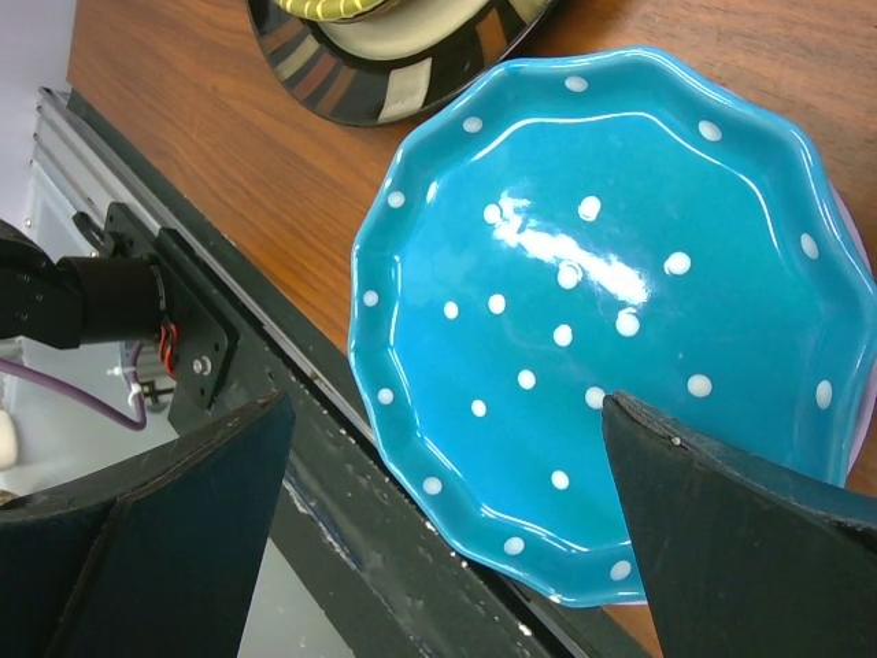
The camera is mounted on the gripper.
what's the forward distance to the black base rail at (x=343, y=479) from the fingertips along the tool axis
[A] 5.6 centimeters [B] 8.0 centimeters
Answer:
[A]
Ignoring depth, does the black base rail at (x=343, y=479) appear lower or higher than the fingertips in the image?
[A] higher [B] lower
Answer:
[B]
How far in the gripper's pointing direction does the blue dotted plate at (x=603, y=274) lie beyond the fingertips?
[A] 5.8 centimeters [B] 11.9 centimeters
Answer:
[A]
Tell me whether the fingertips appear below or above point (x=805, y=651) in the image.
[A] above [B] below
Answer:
[A]
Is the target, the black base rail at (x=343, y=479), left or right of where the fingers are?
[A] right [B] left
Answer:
[B]
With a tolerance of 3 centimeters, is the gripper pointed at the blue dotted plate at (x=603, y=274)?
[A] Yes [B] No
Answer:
[B]
